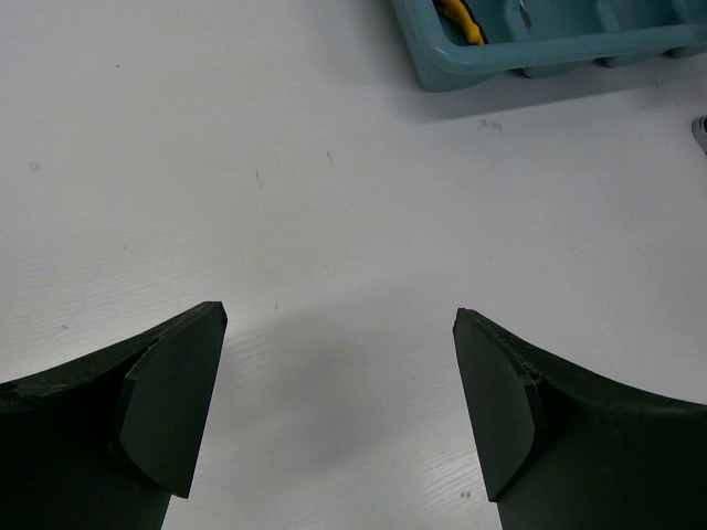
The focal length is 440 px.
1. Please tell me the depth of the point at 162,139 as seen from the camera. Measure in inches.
13.0 in
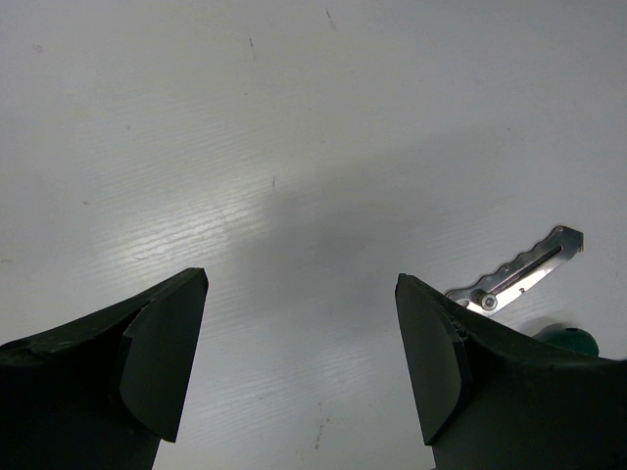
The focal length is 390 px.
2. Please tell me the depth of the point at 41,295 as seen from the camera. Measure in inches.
11.2 in
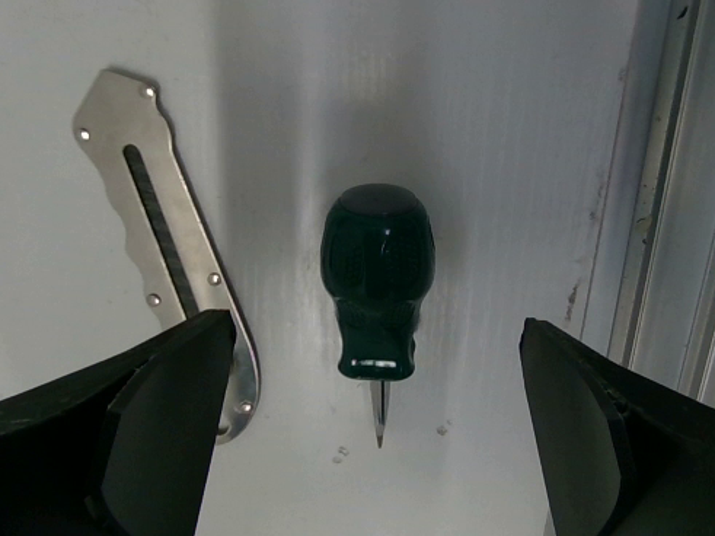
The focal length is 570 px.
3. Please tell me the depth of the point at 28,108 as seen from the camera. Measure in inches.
7.2 in
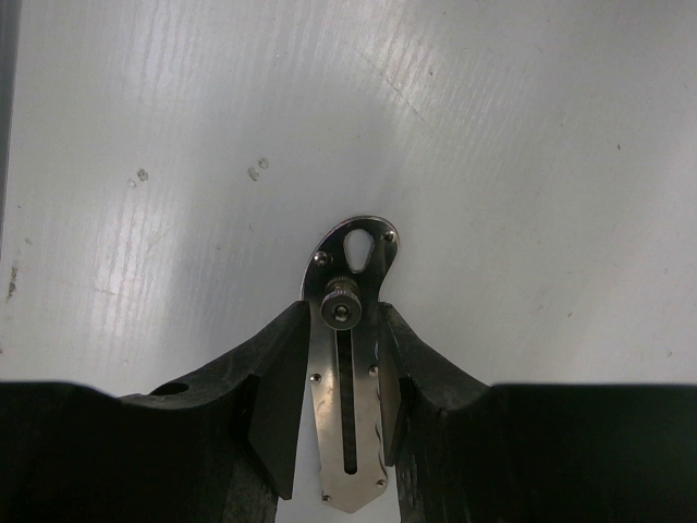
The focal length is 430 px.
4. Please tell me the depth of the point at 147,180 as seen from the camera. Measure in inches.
5.9 in
